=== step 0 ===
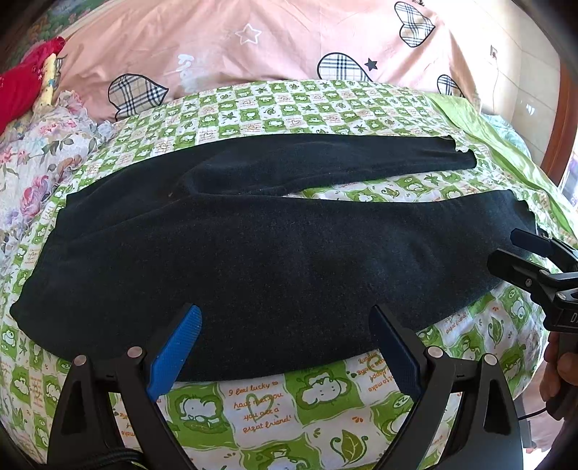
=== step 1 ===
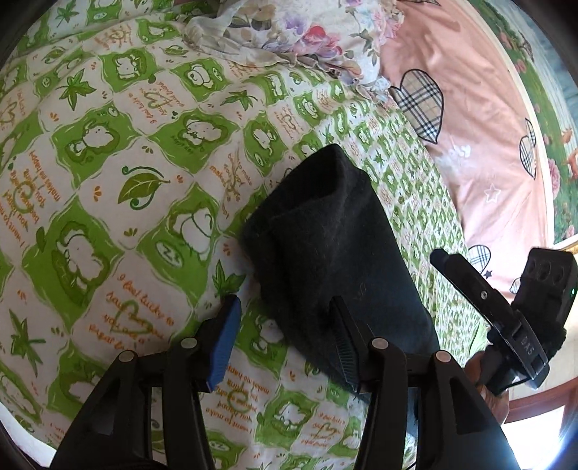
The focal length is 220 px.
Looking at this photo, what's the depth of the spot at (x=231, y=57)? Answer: It's 13.8cm away.
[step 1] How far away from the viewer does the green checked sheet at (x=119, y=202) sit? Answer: The depth is 8.1cm.
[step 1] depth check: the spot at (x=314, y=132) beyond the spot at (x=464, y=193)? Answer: No.
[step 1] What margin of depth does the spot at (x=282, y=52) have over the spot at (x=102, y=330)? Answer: Approximately 11.5cm.
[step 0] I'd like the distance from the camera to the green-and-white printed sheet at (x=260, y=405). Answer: It's about 10.5cm away.
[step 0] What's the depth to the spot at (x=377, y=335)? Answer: Roughly 9.6cm.
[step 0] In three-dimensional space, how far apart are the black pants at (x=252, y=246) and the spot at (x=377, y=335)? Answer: Estimated: 11.2cm.
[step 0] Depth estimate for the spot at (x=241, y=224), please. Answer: Estimated at 18.6cm.
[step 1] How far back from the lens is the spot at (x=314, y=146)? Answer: About 19.5cm.
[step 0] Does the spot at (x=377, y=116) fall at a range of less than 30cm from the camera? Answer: No.
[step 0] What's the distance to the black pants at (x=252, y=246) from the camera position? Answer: It's about 17.3cm away.
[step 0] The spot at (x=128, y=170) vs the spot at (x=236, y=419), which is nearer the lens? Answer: I'd say the spot at (x=236, y=419).
